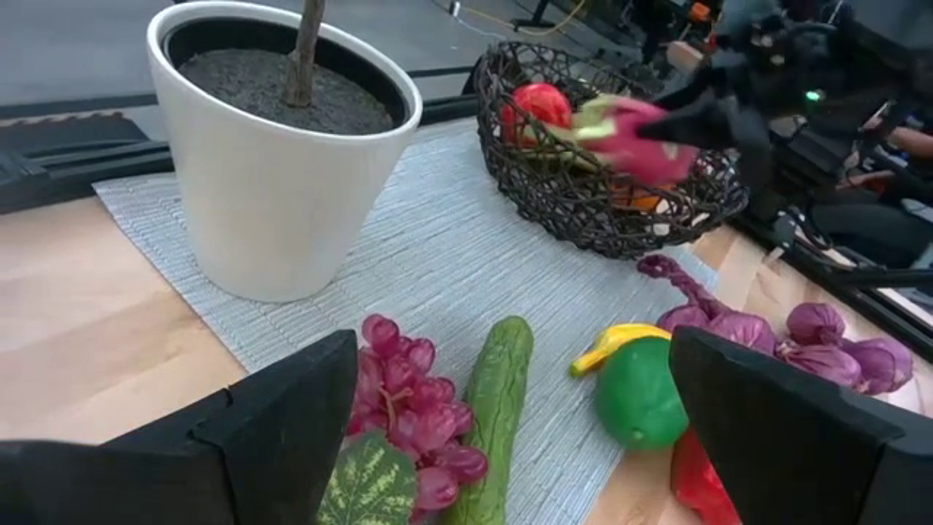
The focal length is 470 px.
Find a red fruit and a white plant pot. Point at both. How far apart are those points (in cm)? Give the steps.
Red fruit: pixel (439, 489), depth ≈ 20.5 cm
White plant pot: pixel (283, 183), depth ≈ 22.3 cm
Offset across the image ≈ 15.6 cm
Depth offset = 22.3 - 20.5 = 1.8 cm
Straight-line distance = √(offset across the image² + depth offset²) = √(15.6² + 1.8²) = 15.7 cm
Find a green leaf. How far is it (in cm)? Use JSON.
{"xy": [371, 487], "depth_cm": 19.5}
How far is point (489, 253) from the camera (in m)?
0.42
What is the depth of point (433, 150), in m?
0.51
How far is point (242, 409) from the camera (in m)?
0.07
